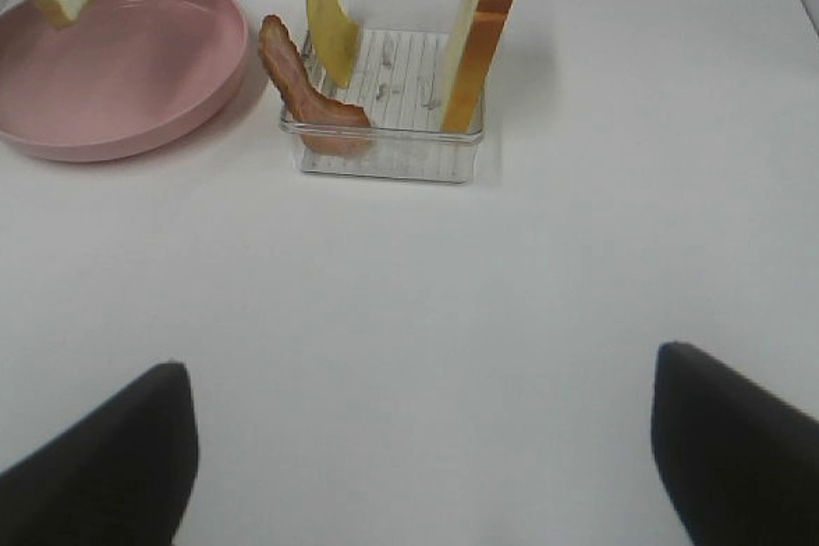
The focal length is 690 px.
<question>Suppose someone nudged the bacon strip seen at (309, 106) closer to the gripper. In the camera's view, would it shift right or left?
(A) left
(B) right</question>
<answer>B</answer>
<question>Suppose the picture were reflected as in a mirror. Where would the bacon strip seen at (309, 106) sit relative to the gripper, left or right?
(A) left
(B) right</question>
<answer>B</answer>
